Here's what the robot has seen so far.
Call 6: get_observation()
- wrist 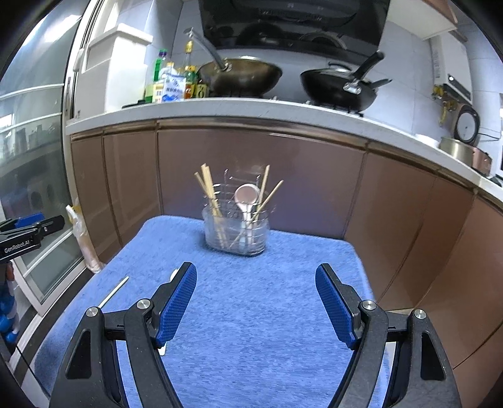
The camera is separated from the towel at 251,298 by 32.8 cm.
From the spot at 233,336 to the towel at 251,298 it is 8.7 cm.
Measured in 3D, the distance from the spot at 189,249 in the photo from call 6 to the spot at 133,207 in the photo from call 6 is 32.3 cm.
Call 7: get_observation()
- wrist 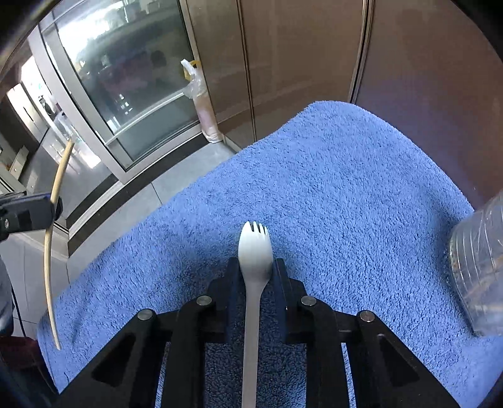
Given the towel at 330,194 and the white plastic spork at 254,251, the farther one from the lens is the towel.
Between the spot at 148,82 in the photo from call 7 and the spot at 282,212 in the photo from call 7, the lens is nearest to the spot at 282,212 in the photo from call 7.
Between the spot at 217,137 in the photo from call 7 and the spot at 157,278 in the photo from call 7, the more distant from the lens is the spot at 217,137 in the photo from call 7.
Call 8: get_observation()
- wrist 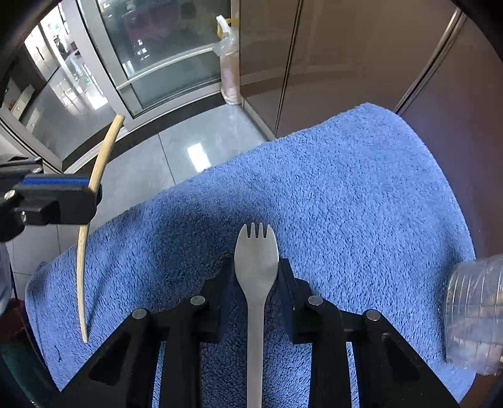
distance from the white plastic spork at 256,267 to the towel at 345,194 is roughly 9.2 cm
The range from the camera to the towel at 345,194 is 14.5 cm.
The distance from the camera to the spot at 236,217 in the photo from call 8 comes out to 13.7 cm.
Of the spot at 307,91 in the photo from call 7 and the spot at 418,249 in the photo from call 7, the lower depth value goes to the spot at 418,249 in the photo from call 7.
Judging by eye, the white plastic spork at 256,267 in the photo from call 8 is 11.5 cm from the camera.
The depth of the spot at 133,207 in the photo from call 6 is 58.0 cm.
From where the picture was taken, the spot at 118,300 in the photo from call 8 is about 11.3 cm away.
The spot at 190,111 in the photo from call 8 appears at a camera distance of 74.5 cm.
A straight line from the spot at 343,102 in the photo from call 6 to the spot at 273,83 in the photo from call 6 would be 27.0 cm long.
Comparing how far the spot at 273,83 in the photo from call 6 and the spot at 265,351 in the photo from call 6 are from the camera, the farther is the spot at 273,83 in the photo from call 6.
